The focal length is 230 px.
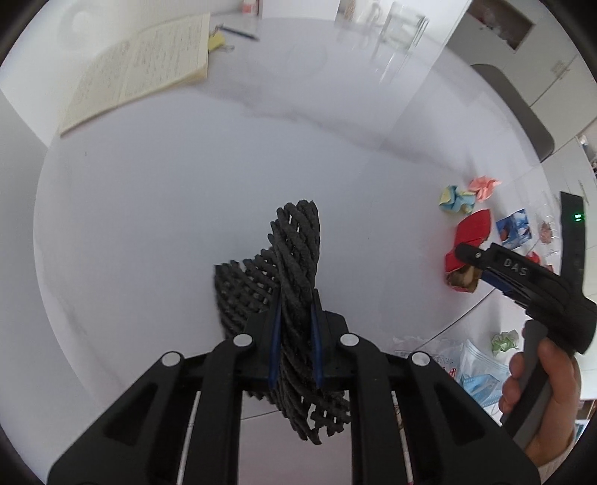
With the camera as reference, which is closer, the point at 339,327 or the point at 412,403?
the point at 412,403

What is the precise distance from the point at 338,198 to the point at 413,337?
160 mm

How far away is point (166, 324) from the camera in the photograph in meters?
0.170

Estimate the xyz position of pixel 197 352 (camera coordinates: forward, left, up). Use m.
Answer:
(0.168, 0.083, -0.093)

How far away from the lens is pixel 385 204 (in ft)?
0.743

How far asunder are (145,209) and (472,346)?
0.401m

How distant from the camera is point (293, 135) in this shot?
237 mm

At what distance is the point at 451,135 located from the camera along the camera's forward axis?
283mm

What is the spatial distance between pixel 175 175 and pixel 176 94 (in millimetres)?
148

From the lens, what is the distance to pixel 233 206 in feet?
0.677

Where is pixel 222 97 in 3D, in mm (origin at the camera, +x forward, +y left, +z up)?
(244, 95, 191)

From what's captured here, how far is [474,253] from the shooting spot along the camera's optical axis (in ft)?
0.549

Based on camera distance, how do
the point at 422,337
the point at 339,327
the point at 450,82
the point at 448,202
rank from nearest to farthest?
1. the point at 339,327
2. the point at 422,337
3. the point at 448,202
4. the point at 450,82

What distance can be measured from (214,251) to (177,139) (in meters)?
0.146

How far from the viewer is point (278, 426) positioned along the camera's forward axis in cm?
15.6

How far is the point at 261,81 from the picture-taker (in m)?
0.260

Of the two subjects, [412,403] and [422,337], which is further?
[422,337]

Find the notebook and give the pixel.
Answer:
(142, 71)
